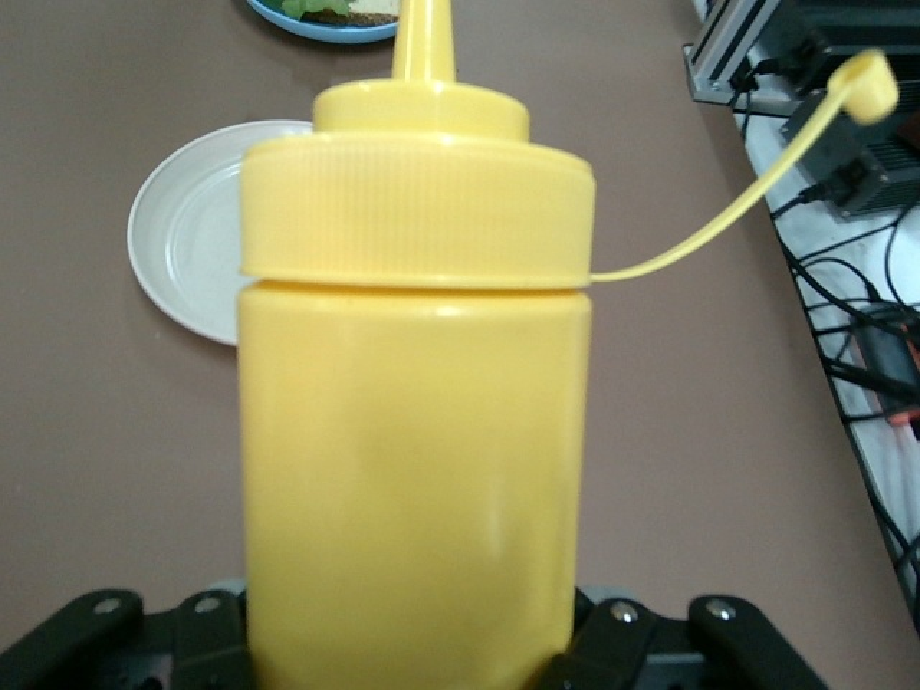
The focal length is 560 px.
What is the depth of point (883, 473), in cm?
40.1
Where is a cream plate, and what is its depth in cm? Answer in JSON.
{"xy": [183, 222], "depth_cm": 38.8}
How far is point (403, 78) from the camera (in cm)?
8.7
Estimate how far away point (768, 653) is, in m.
0.09
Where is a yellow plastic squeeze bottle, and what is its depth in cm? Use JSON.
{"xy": [417, 315], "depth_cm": 7.1}
